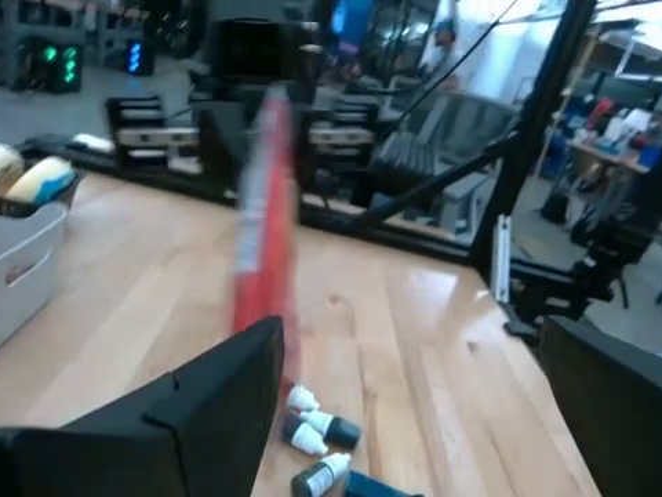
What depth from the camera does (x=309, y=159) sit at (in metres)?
0.34

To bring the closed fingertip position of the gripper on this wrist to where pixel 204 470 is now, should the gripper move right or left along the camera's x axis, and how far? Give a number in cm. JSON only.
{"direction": "left", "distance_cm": 3.9}

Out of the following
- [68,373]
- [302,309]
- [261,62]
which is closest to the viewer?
[261,62]

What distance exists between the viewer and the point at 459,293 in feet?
2.18

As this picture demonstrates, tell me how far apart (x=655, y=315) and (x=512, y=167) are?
3314mm

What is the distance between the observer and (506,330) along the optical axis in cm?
59.0

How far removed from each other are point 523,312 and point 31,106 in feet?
14.49

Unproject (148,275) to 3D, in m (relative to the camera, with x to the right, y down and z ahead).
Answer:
(-0.194, 0.029, 0.496)

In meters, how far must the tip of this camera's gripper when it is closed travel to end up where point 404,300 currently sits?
0.50

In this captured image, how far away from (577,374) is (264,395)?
6.4 cm

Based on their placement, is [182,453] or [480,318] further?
[480,318]

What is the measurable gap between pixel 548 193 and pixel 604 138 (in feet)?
2.50

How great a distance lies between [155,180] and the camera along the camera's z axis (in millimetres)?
733

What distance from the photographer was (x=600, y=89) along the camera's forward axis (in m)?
3.96

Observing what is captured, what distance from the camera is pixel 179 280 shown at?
0.50 meters

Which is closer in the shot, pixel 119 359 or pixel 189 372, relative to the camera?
pixel 189 372

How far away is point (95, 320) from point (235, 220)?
1.035 feet

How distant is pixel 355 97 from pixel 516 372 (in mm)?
366

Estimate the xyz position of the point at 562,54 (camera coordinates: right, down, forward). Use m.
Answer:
(0.344, -0.289, 0.636)

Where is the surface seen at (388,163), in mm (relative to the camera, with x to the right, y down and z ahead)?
(126, -185, 968)

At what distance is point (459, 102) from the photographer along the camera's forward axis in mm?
1839

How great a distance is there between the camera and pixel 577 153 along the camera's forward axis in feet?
13.98

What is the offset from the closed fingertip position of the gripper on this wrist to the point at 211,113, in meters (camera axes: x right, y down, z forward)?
(-0.092, -0.103, 0.174)

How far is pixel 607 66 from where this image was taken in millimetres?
3891

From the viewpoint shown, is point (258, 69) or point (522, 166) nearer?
point (258, 69)

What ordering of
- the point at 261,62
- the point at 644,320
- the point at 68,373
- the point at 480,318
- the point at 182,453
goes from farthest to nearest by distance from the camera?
the point at 644,320 → the point at 480,318 → the point at 68,373 → the point at 261,62 → the point at 182,453

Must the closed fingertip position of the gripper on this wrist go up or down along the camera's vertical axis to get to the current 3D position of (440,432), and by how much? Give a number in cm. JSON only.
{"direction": "down", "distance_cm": 14.0}
